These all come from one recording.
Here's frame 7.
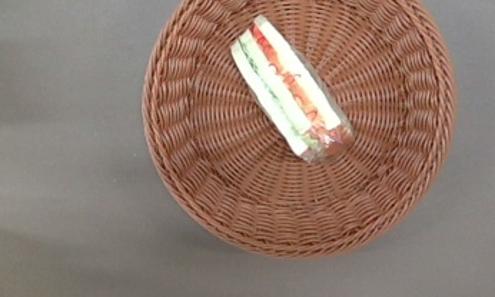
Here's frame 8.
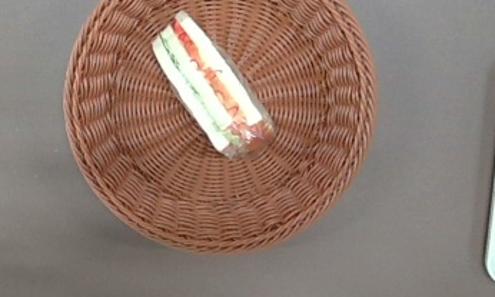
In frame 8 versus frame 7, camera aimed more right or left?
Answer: Right.
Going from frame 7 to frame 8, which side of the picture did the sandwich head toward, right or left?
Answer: Left.
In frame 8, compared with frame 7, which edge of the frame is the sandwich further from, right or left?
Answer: Right.
